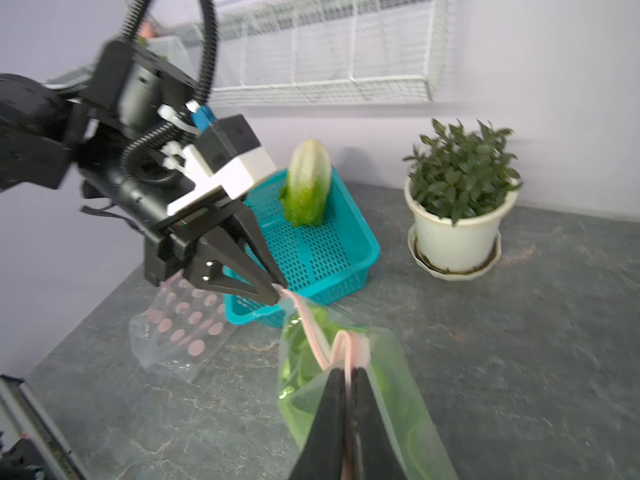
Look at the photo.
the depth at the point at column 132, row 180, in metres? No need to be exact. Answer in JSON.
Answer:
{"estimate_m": 0.23}
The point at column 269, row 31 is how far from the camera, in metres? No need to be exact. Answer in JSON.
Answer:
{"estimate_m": 0.57}
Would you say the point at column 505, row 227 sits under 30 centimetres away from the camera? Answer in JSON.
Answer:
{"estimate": false}
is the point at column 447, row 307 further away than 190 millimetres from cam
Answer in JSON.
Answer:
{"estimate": true}
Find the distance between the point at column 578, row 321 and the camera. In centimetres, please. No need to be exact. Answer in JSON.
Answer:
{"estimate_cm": 37}
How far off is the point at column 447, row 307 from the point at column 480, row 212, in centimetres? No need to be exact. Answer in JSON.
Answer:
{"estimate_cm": 16}
